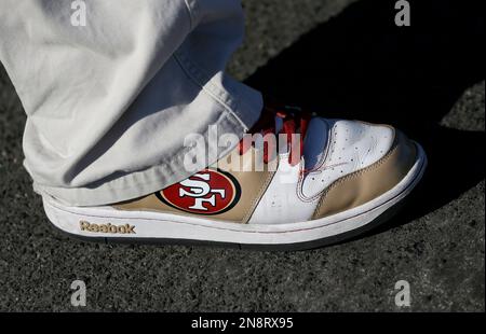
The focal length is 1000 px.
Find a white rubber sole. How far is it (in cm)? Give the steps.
Pixel: (228, 232)
Opposite edges: (59, 228), (416, 183)
Span in pixels = sqrt((416 - 59)^2 + (228 - 183)^2) = 360 px
Physical span ≈ 28.6 cm
Depth = focal length * physical span / span in pixels = 1000 * 28.6 / 360 = 79.4 cm
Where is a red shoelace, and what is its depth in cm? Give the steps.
Pixel: (287, 128)
Opposite edges: (239, 147), (310, 117)
Span in pixels = sqrt((310 - 239)^2 + (147 - 117)^2) = 77 px
Physical span ≈ 6.0 cm
Depth = focal length * physical span / span in pixels = 1000 * 6.0 / 77 = 77.9 cm
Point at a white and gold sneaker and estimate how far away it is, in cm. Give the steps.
Pixel: (270, 194)
Opposite edges: (53, 223), (426, 162)
Span in pixels = sqrt((426 - 53)^2 + (223 - 162)^2) = 378 px
Physical span ≈ 29.7 cm
Depth = focal length * physical span / span in pixels = 1000 * 29.7 / 378 = 78.6 cm
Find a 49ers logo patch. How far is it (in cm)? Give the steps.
Pixel: (203, 193)
Opposite edges: (158, 197), (240, 189)
Span in pixels = sqrt((240 - 158)^2 + (197 - 189)^2) = 82 px
Physical span ≈ 6.4 cm
Depth = focal length * physical span / span in pixels = 1000 * 6.4 / 82 = 78.0 cm
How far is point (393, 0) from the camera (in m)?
0.978
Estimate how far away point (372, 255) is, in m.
0.801
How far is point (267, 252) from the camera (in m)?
0.812
